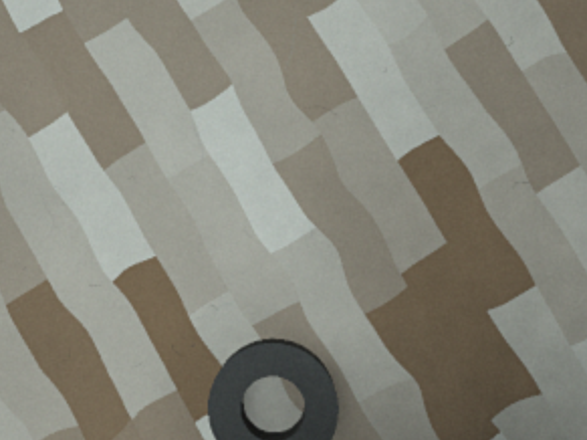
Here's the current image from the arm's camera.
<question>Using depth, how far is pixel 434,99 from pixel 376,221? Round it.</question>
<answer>About 0.07 meters.</answer>
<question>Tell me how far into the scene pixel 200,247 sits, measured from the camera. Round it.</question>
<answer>About 0.38 meters.</answer>
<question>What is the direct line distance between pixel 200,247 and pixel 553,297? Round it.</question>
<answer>About 0.18 meters.</answer>
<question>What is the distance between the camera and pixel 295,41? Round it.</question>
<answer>About 0.39 meters.</answer>
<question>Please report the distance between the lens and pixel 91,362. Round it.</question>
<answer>About 0.38 meters.</answer>
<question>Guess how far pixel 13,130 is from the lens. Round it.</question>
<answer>About 0.39 meters.</answer>
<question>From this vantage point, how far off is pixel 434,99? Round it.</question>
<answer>About 0.39 meters.</answer>
